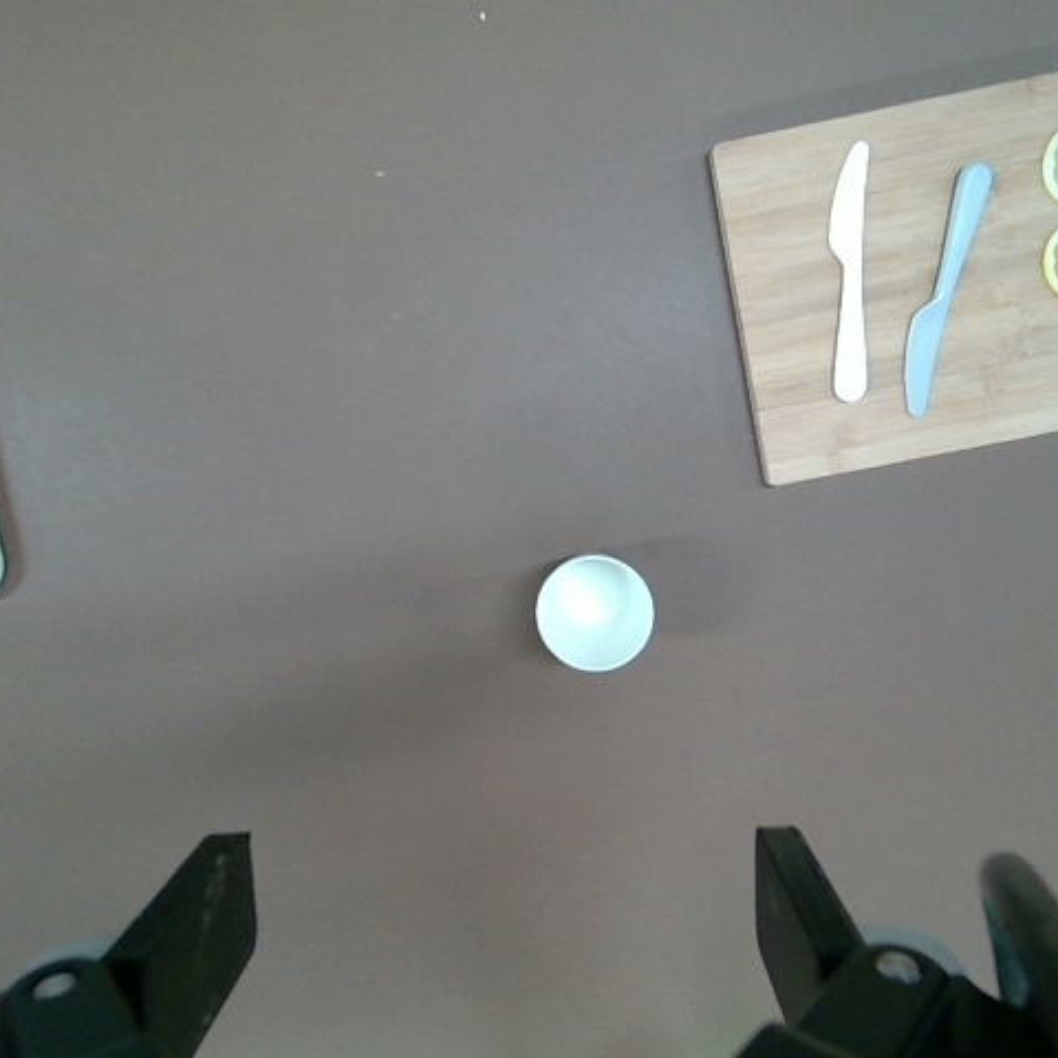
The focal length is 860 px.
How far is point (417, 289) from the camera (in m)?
0.609
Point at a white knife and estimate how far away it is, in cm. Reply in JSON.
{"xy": [847, 210], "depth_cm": 58.3}
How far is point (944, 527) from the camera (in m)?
0.625
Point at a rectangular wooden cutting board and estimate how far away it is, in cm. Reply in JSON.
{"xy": [1032, 362], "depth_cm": 59.7}
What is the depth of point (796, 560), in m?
0.631
